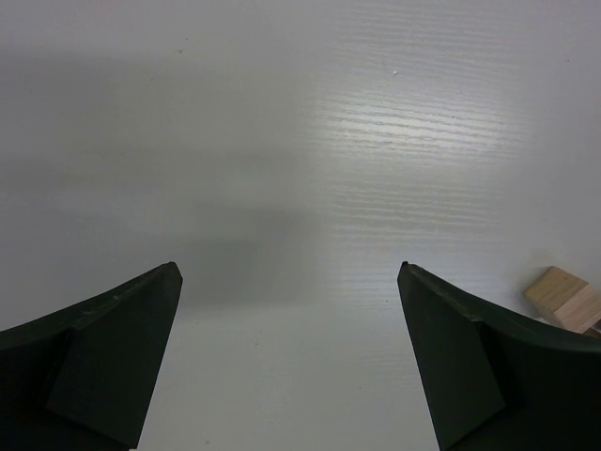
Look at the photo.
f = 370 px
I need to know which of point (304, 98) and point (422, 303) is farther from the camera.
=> Point (304, 98) is deeper.
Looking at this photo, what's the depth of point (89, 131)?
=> I'd say 7.7 inches.
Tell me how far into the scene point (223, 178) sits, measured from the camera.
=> Maybe 8.3 inches.
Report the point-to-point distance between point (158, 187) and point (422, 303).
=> About 6.2 inches, straight-line.
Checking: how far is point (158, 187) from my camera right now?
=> 8.2 inches from the camera.
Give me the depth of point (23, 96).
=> I'd say 7.3 inches.
